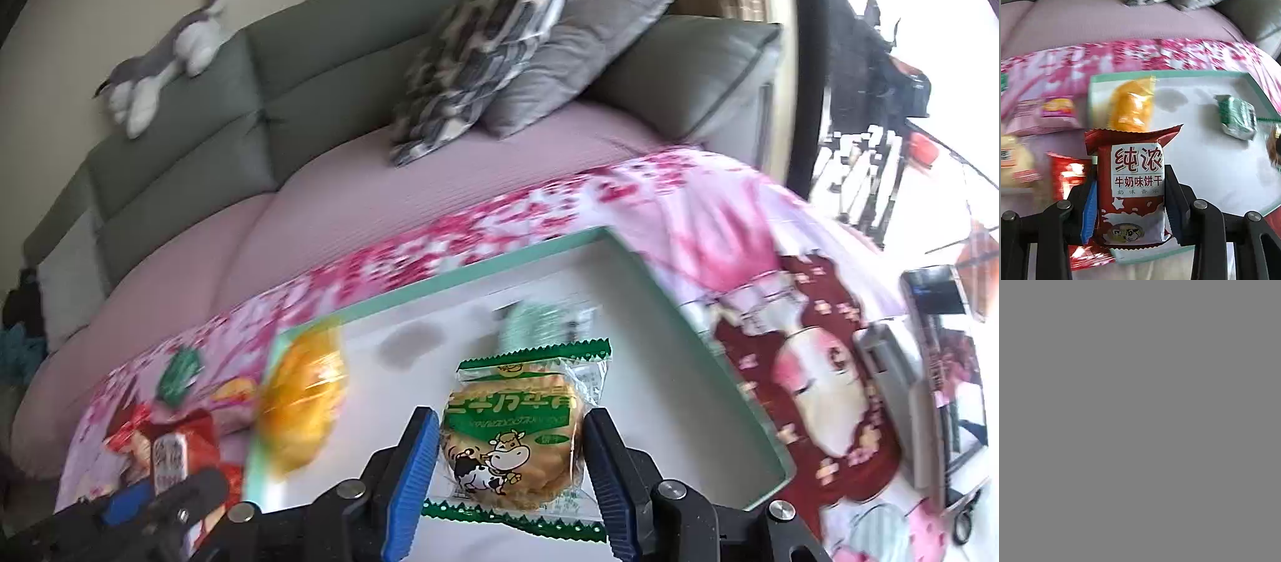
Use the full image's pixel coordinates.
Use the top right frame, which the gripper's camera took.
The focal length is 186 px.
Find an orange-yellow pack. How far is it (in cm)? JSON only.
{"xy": [1132, 105], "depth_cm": 19.4}
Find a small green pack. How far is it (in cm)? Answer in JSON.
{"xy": [1236, 114], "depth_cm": 23.0}
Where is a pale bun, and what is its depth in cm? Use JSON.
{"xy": [1009, 163], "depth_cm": 15.6}
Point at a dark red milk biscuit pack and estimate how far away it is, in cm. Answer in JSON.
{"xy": [1135, 187], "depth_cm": 9.9}
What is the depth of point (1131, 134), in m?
0.110
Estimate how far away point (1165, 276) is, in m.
0.139
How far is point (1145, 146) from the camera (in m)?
0.105
